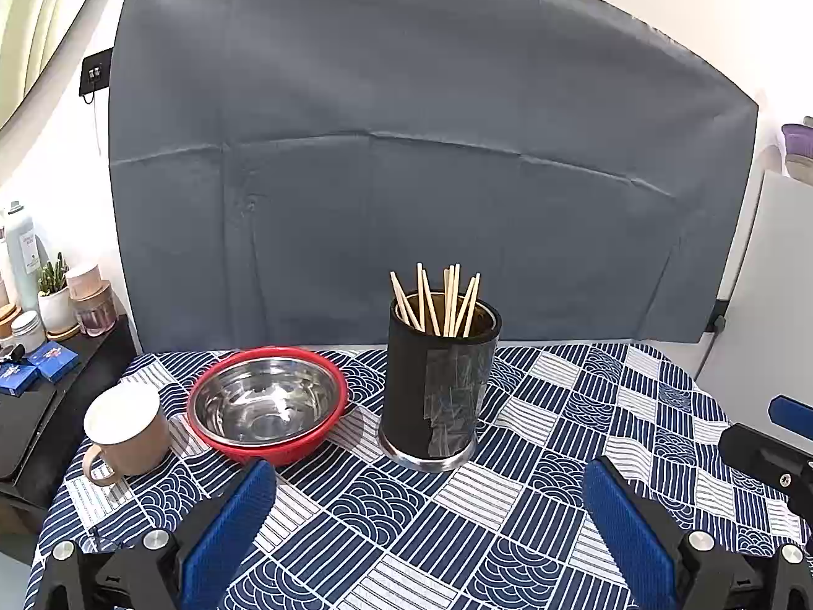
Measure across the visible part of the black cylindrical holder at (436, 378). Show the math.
Physical span ≈ 9.7 cm
Edge pixels: (386, 379), (485, 389)
Span in the image = √((485 − 386)² + (389 − 379)²) = 100 px
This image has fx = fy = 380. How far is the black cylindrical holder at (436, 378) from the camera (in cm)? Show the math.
Distance = focal length × physical span ÷ span in the image = 380 × 9.7 ÷ 100 = 36.9 cm
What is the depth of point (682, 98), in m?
0.44
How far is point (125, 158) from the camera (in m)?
0.34
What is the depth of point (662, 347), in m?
0.74
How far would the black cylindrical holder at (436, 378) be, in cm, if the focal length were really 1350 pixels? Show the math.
Distance = focal length × physical span ÷ span in the image = 1350 × 9.7 ÷ 100 = 130.9 cm
